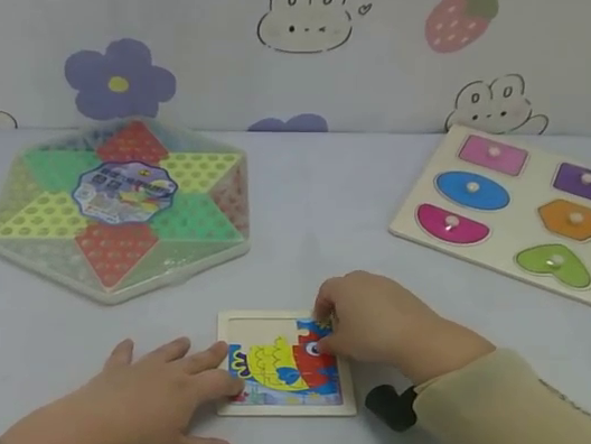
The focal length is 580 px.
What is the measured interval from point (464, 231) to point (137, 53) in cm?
40.0

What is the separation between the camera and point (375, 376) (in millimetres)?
457

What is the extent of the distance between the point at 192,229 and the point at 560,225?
1.228ft

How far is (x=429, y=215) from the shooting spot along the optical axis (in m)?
0.62

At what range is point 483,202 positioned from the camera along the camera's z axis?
0.65 m

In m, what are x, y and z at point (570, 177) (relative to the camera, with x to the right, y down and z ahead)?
(0.302, -0.052, 0.692)

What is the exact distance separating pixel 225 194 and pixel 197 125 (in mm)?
129

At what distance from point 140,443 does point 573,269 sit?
0.45m

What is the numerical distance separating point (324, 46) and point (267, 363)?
376 mm

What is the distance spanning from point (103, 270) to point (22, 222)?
113 mm

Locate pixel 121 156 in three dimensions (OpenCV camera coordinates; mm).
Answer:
(-193, -81, 642)

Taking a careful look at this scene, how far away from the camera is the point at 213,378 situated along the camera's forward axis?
1.368 feet

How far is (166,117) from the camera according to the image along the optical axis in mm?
693

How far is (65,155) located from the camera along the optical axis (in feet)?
2.10

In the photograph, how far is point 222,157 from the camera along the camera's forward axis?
65.6cm

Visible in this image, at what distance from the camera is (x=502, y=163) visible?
698mm

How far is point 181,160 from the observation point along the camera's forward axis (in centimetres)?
64.5

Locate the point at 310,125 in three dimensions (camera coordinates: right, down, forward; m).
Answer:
(0.016, -0.127, 0.725)
